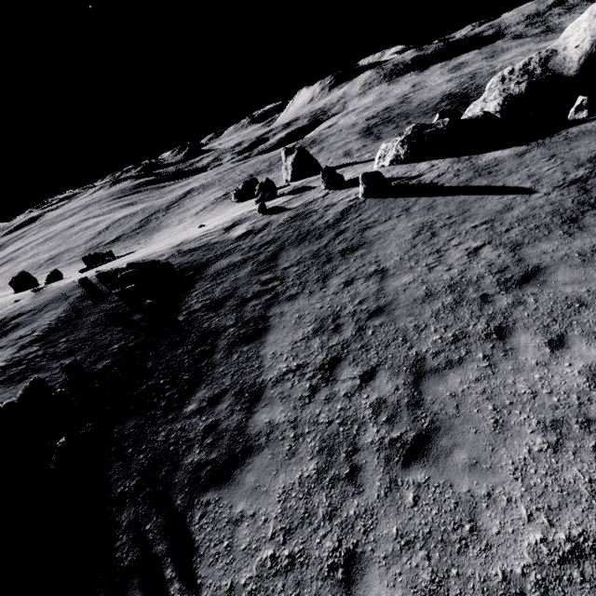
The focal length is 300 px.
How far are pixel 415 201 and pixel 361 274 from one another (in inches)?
240

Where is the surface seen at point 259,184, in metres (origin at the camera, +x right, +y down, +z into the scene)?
(-4.12, -12.06, 31.75)

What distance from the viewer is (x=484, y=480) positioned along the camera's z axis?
500 centimetres

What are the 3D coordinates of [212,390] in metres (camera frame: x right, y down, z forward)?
(-2.39, 2.59, 8.34)

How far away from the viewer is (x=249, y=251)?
15.3 m

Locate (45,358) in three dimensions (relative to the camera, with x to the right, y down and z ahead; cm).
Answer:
(-922, 219, 1087)

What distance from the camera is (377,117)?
66.9 meters

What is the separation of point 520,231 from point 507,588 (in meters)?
9.74

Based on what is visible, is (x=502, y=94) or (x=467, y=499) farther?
(x=502, y=94)

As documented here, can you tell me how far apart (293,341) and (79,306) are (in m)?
11.0

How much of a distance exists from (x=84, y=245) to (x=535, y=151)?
7358 centimetres

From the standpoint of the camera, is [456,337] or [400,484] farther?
[456,337]

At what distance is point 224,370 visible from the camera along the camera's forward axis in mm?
8867

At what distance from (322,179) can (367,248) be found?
35.2 feet

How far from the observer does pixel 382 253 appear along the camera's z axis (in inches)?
451

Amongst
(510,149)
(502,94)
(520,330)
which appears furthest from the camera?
(502,94)

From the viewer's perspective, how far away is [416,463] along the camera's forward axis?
5.51 m

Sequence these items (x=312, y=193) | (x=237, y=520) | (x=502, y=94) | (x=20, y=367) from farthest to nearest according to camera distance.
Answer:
(x=502, y=94)
(x=312, y=193)
(x=20, y=367)
(x=237, y=520)

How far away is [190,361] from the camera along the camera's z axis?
372 inches

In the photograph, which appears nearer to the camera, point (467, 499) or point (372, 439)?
point (467, 499)

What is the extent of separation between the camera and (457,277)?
9141 mm

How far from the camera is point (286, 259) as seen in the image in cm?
1348

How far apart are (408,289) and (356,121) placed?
251 ft
